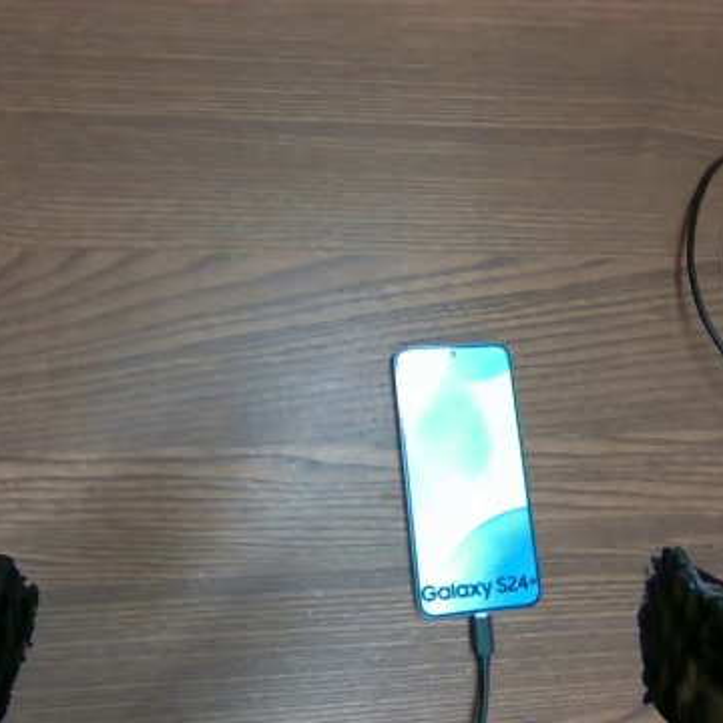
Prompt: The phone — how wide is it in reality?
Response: about 7.2 cm

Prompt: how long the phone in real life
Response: about 15.7 cm

